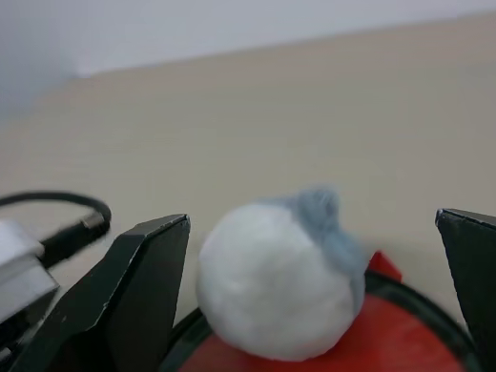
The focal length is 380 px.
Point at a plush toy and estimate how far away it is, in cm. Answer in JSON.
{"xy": [280, 278], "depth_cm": 14.5}
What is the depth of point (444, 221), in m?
0.098
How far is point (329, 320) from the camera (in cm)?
15.2
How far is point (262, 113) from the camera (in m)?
0.436
